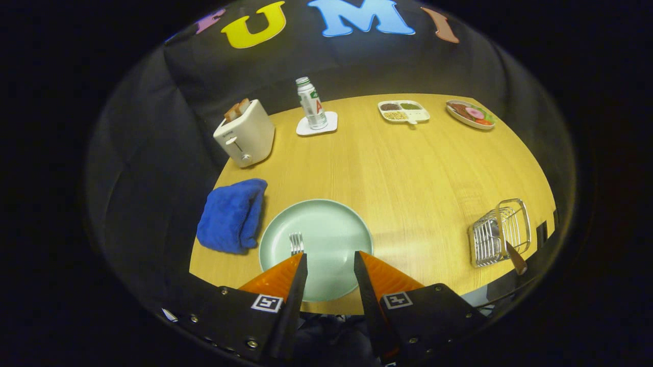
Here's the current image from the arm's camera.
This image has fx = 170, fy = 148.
[INFO] estimated depth of pixel <385, 149>: 38.0 cm
[INFO] sensor-to-counter near <408, 174> distance: 32.0 cm
[INFO] range to the plate near <326, 229>: 27.7 cm
